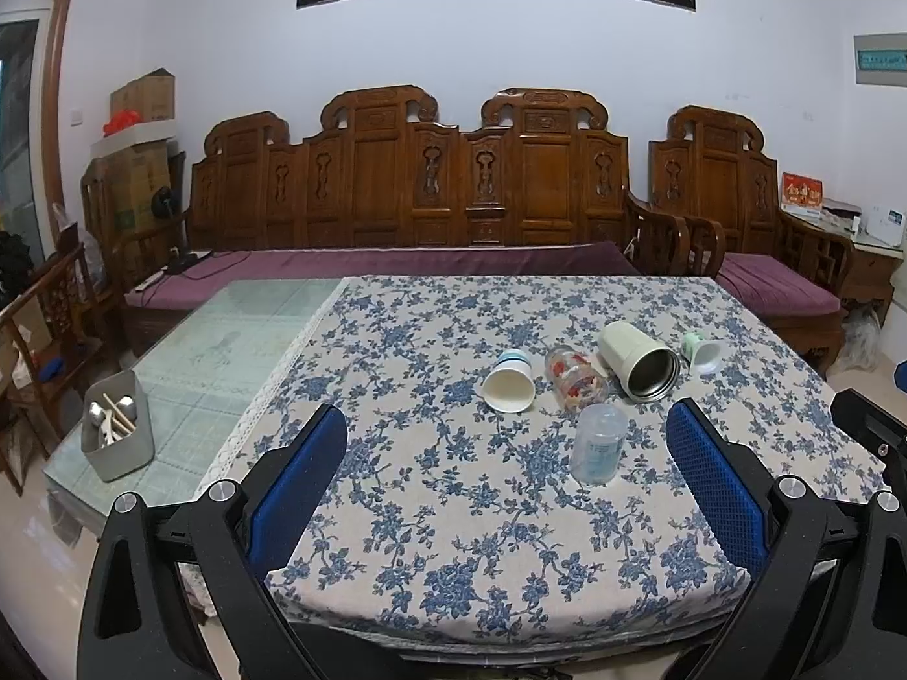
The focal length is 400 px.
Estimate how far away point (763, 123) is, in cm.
151.9
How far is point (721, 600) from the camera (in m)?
0.268
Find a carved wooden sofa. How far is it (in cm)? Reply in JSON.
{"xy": [412, 203], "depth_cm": 158.7}
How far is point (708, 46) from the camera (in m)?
1.412
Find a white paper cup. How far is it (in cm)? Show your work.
Pixel: (509, 382)
Edges: (483, 381), (533, 381)
Apparent size = 533 − 483 = 50 px
Real size ≈ 6.8 cm
Depth = focal length × real size / apparent size = 400 × 6.8 / 50 = 54.4 cm
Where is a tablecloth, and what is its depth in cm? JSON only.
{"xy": [483, 533], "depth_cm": 35.6}
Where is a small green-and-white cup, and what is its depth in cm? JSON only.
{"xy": [701, 352], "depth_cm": 60.5}
